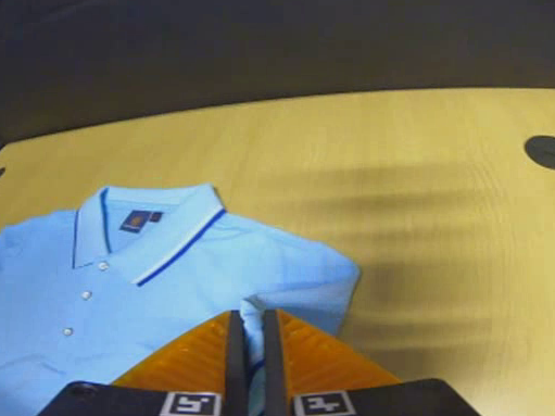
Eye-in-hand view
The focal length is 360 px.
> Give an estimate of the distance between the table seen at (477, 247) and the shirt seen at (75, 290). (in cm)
35.1 cm.
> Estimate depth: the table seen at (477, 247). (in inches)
9.1 in.
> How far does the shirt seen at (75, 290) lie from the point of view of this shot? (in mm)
281 mm.
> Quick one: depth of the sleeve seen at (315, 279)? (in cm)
24.2 cm.
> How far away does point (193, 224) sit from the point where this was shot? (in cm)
29.9 cm.
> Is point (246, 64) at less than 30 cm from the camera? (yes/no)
No.
